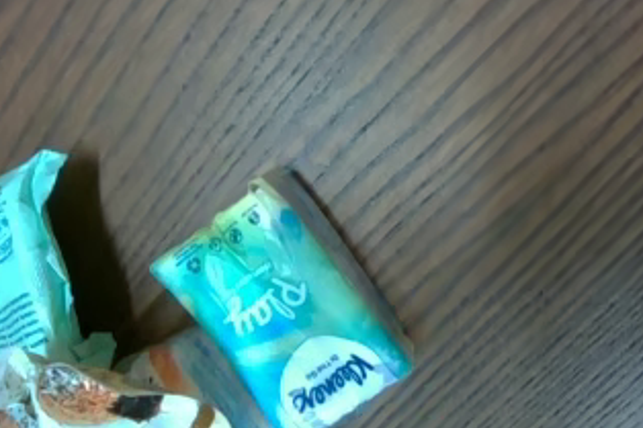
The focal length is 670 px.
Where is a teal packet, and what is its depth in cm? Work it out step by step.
Pixel: (265, 277)
Edge pixels: (217, 216), (362, 402)
Size in pixels = √((362 − 217)² + (402 − 216)²) = 236 px
True size ≈ 7.1 cm
Distance = focal length × true size / size in pixels = 670 × 7.1 / 236 = 20.2 cm
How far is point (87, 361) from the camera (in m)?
0.215
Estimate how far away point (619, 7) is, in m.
0.193
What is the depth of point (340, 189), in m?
0.218
